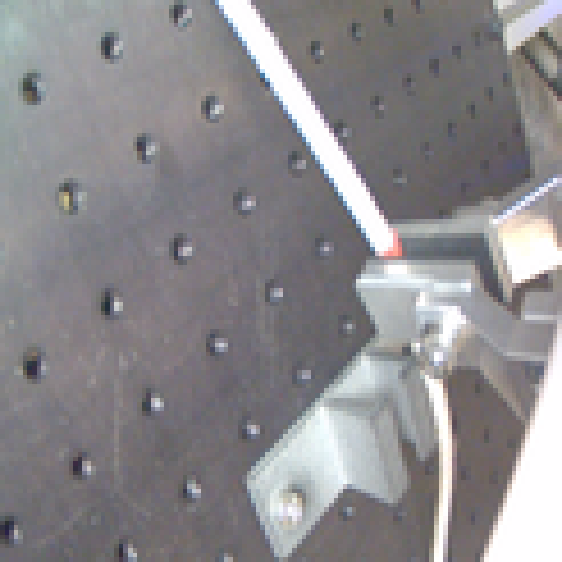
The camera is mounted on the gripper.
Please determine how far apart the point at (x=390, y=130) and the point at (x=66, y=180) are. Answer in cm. About 13.1 cm.
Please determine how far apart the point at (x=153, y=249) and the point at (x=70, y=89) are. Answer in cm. About 4.1 cm.
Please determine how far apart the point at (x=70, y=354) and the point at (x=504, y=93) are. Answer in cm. About 25.6 cm.
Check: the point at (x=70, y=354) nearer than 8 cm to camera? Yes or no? No.
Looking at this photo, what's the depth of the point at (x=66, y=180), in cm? About 11.8 cm.
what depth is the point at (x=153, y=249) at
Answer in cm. About 13.3 cm.
